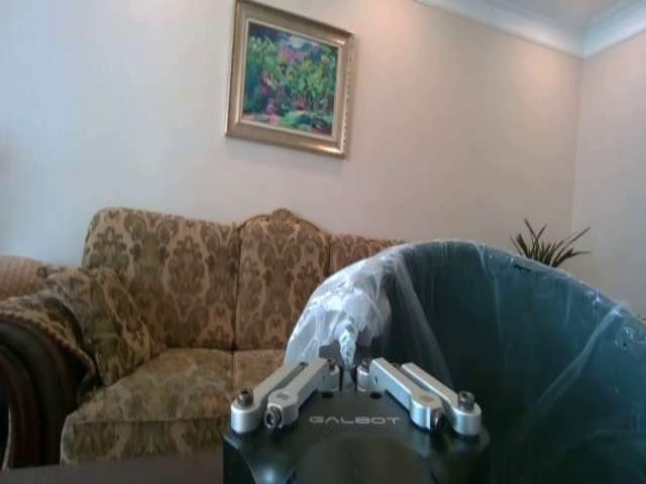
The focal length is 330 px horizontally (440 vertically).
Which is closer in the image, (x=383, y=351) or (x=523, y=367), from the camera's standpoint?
(x=383, y=351)

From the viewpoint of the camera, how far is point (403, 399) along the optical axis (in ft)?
0.474

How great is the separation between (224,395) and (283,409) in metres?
1.255

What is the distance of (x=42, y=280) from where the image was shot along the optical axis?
121.7cm

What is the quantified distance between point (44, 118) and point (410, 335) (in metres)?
2.335

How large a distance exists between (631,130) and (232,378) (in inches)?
127.49

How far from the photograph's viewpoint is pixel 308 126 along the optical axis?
2250mm

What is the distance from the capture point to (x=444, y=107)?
2549 millimetres

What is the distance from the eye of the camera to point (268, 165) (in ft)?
7.151

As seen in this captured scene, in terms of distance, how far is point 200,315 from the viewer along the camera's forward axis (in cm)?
172.5

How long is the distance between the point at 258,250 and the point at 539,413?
5.692 ft

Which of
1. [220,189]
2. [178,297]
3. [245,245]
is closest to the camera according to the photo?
[178,297]

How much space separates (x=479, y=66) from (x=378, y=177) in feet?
3.788

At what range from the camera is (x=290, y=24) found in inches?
85.39

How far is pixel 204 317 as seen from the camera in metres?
1.731

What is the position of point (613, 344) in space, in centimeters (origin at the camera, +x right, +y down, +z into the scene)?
(19.4, 5.1, 21.7)

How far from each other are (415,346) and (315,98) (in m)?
2.163

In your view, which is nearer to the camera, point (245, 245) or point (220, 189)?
point (245, 245)

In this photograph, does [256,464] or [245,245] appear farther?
[245,245]

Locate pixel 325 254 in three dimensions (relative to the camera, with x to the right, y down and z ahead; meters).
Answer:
(0.001, 0.047, 2.014)

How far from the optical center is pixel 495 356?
256 mm

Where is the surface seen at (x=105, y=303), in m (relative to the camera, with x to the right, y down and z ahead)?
(-0.873, 0.176, 1.295)

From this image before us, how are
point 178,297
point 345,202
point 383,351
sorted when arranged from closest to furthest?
point 383,351 → point 178,297 → point 345,202
